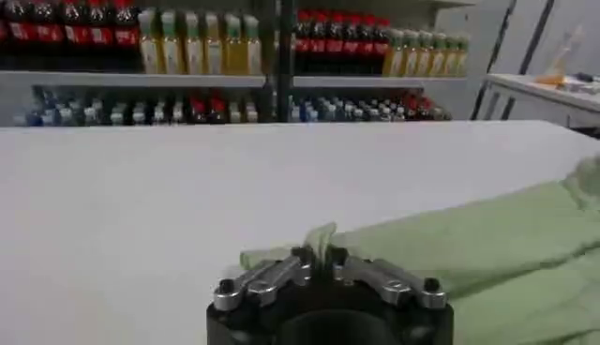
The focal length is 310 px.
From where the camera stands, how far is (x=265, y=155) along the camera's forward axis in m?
0.449

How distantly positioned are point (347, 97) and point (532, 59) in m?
1.741

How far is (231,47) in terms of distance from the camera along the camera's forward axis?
3.741 feet

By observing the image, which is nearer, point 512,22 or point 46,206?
point 46,206

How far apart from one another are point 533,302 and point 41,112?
1435 mm

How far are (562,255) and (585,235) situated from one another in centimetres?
6.1

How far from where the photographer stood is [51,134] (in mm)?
446

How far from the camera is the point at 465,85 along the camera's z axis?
4.871 ft

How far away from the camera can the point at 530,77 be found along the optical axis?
1361 millimetres

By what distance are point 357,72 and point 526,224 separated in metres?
1.111

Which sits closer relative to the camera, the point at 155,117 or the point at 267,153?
the point at 267,153

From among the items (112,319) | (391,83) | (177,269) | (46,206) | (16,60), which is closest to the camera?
(112,319)

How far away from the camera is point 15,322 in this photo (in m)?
0.200

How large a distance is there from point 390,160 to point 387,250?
0.747ft

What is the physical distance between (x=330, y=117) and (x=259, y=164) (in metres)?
0.982

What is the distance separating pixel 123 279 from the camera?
0.236 m

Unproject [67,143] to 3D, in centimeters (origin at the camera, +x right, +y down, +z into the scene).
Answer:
(-32.3, -4.5, 42.5)

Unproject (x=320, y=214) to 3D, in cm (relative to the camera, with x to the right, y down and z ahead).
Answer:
(2.1, 4.1, 33.6)

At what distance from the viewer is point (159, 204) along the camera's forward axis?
32.3 centimetres

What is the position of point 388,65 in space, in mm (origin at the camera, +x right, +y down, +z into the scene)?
(385, -489, 1354)

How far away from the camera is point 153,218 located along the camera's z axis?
302 millimetres

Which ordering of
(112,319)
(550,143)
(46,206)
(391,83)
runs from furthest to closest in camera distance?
(391,83)
(550,143)
(46,206)
(112,319)
